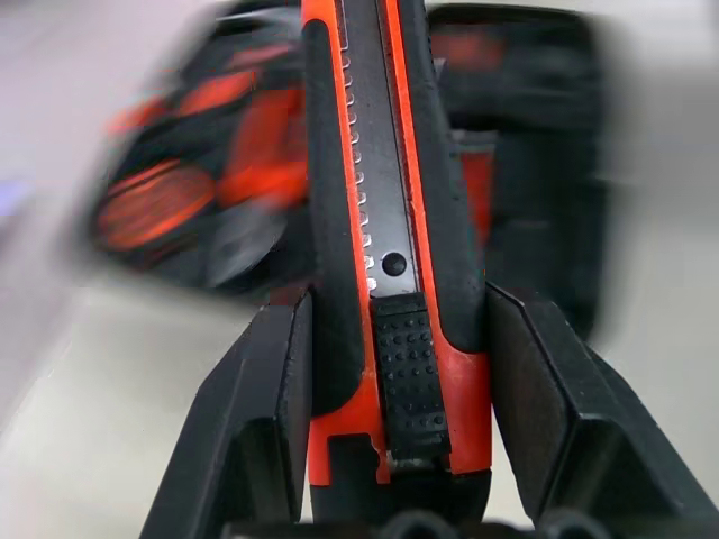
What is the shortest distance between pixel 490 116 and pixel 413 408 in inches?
9.03

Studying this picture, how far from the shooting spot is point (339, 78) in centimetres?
10.7

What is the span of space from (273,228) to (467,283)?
6.38 inches

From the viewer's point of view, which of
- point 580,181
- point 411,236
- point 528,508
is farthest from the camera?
point 580,181

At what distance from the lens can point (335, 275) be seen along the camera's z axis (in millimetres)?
94

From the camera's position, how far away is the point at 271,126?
27.0 centimetres

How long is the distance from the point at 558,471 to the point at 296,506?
0.130ft

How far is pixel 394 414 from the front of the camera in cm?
8.4

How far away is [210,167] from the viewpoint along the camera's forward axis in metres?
0.26

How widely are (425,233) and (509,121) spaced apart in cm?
20.5

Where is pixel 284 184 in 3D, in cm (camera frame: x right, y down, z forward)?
(-4.1, -4.8, 24.9)

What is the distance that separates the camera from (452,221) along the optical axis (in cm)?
9.6

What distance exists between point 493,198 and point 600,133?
0.235 feet

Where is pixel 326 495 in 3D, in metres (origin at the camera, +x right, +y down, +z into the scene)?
(-0.006, 0.044, 0.086)

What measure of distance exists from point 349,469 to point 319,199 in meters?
0.06

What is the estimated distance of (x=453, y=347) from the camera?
3.48 inches

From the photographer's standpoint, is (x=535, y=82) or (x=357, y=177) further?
(x=535, y=82)

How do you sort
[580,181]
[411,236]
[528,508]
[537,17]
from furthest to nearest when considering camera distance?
[537,17] > [580,181] > [411,236] > [528,508]

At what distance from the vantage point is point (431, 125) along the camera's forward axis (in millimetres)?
102

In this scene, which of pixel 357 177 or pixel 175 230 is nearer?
pixel 357 177

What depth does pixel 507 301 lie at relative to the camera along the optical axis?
3.32 inches

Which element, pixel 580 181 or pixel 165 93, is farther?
pixel 165 93

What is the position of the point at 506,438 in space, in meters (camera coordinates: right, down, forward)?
(0.027, 0.031, 0.081)
